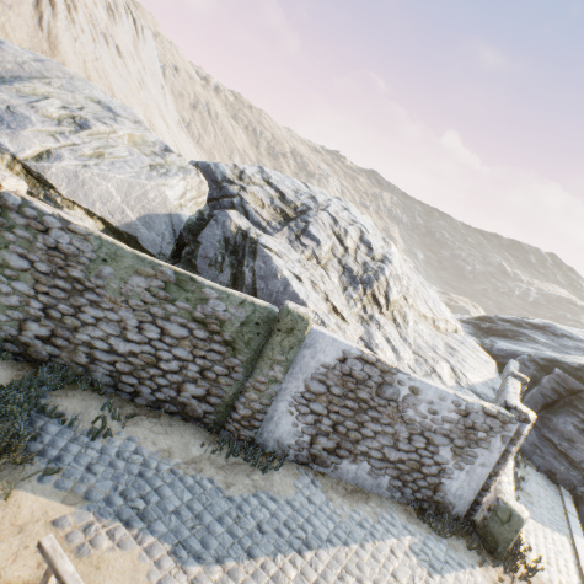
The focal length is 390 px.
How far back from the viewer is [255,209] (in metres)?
15.3

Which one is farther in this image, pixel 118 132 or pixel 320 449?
pixel 118 132

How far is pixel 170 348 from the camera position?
8.43m

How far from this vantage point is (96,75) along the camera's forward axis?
1347 inches

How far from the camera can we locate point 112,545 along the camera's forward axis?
5685 millimetres

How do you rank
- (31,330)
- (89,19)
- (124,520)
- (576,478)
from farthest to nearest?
(89,19), (576,478), (31,330), (124,520)

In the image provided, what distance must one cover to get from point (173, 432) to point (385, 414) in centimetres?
452

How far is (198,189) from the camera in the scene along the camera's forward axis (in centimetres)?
1277

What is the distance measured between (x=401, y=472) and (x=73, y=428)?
6.89 metres

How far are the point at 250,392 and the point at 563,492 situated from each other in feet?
43.7

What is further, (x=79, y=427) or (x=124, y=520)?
(x=79, y=427)

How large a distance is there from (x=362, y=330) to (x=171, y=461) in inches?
298

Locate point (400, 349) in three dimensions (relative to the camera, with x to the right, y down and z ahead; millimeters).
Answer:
(3917, 2049, 13895)

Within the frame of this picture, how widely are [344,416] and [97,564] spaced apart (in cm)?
508

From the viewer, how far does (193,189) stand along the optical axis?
41.3 feet

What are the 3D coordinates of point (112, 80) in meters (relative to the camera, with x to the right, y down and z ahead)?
(-16.43, -19.62, 37.05)

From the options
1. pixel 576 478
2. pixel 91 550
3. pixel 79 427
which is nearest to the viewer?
pixel 91 550

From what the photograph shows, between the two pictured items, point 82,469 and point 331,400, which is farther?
point 331,400

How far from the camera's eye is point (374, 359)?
28.2 feet

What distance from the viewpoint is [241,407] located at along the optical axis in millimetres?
8590

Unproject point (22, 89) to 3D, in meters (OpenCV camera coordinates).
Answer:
(-7.16, -5.46, 10.95)

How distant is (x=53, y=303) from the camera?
26.8 feet

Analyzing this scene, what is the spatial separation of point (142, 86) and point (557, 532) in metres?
53.6
